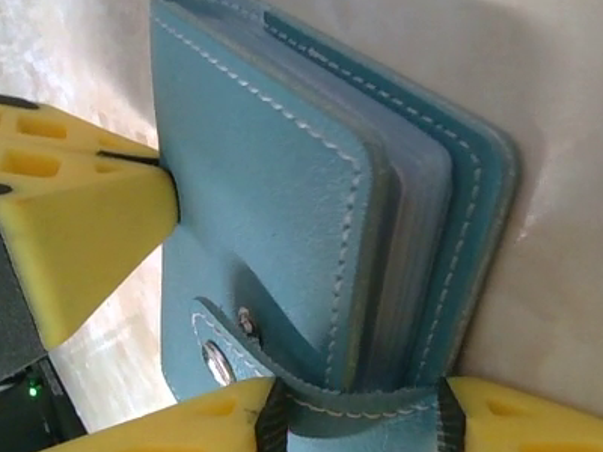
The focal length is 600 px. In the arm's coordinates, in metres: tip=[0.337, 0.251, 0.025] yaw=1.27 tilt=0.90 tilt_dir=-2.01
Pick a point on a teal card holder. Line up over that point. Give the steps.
Teal card holder: pixel (284, 177)
Going straight down, the gripper lands at: (363, 406)
Error right in the picture ≈ -0.012 m
Error up in the picture ≈ 0.036 m
Picture right, in the arm's axes = (cos(yaw), sin(yaw)) = (cos(1.27), sin(1.27)) = (0.296, 0.955)
Picture up, in the arm's axes = (-sin(yaw), cos(yaw)) = (-0.955, 0.296)
Move = error right × picture right + error up × picture up = -0.012 × (0.296, 0.955) + 0.036 × (-0.955, 0.296) = (-0.038, -0.001) m
Target = tip + move = (0.337, 0.251) + (-0.038, -0.001) = (0.299, 0.250) m
Distance to move = √((-0.038)² + (-0.001)²) = 0.038 m
Lined up before the move (within 0.02 m)? 0.038 ≥ 0.02, so no
